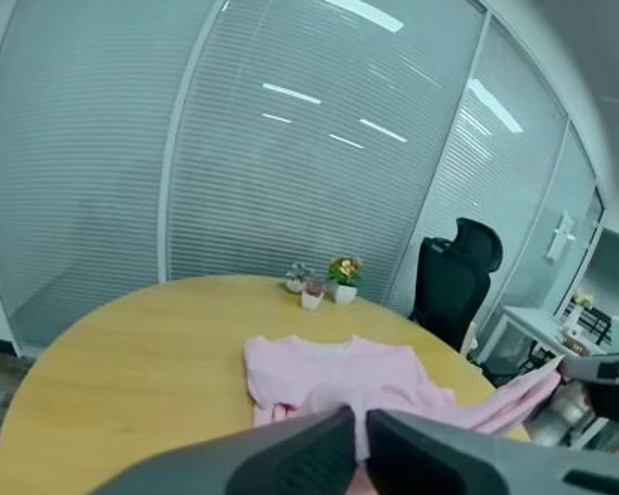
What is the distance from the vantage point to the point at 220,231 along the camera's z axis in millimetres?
928

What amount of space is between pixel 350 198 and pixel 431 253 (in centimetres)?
45.1

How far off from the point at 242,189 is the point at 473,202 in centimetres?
117.9

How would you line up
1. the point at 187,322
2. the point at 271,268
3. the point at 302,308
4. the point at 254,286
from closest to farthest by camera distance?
the point at 187,322, the point at 302,308, the point at 254,286, the point at 271,268

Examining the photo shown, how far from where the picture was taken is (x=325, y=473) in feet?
0.204

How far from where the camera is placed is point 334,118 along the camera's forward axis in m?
0.879

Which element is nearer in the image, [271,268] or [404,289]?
[271,268]

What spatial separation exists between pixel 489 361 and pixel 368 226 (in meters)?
0.845

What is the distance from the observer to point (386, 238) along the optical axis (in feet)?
3.525

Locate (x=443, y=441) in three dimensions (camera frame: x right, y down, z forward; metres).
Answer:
(0.041, 0.062, 0.047)

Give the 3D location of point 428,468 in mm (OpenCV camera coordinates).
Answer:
(35, 70, 43)

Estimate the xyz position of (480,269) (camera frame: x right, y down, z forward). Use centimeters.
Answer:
(56.0, 5.3, 60.9)

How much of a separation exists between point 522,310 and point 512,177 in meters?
1.021

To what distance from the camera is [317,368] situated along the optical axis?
1.276 feet

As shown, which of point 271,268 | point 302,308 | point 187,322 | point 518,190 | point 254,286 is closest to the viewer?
point 187,322

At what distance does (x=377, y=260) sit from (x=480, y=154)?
0.834m

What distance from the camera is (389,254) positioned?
110.6 cm

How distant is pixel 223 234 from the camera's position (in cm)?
93.4

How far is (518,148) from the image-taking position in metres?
1.028

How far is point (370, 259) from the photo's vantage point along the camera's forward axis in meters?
1.095

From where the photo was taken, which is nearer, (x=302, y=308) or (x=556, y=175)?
(x=302, y=308)

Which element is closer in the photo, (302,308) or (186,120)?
(302,308)

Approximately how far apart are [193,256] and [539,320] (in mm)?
2155
